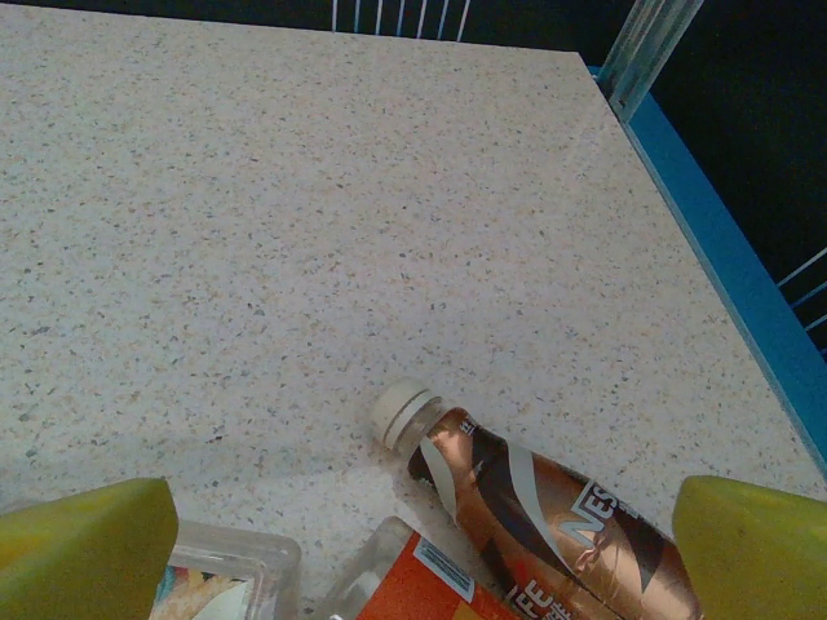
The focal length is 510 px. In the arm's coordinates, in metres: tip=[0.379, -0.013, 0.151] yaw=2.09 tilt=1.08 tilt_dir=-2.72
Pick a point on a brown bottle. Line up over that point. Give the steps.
Brown bottle: pixel (570, 554)
Where the gripper would land: (374, 570)
Error right in the image ~ 0.068 m
Error up in the image ~ 0.007 m
Image right, in the arm's axes = (cos(yaw), sin(yaw)) = (cos(2.09), sin(2.09)) = (-0.496, 0.868)
Image up, in the arm's axes = (-sin(yaw), cos(yaw)) = (-0.868, -0.496)
Move = error right * image right + error up * image up = 0.068 * (-0.496, 0.868) + 0.007 * (-0.868, -0.496) = (-0.040, 0.056) m
New position = tip + move = (0.379, -0.013) + (-0.040, 0.056) = (0.339, 0.043) m
Length of the move = sqrt((-0.040)**2 + 0.056**2) = 0.069 m
Lined up before moving (within 0.02 m)? 0.069 >= 0.02, so no
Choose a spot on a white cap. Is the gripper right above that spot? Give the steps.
White cap: pixel (406, 397)
Where the gripper would land: (374, 570)
Error right in the image ~ 0.013 m
Error up in the image ~ 0.072 m
Image right, in the arm's axes = (cos(yaw), sin(yaw)) = (cos(2.09), sin(2.09)) = (-0.496, 0.868)
Image up, in the arm's axes = (-sin(yaw), cos(yaw)) = (-0.868, -0.496)
Move = error right * image right + error up * image up = 0.013 * (-0.496, 0.868) + 0.072 * (-0.868, -0.496) = (-0.069, -0.024) m
New position = tip + move = (0.379, -0.013) + (-0.069, -0.024) = (0.310, -0.037) m
Length of the move = sqrt((-0.069)**2 + (-0.024)**2) = 0.073 m
Lined up (within 0.02 m)? 0.073 >= 0.02, so no
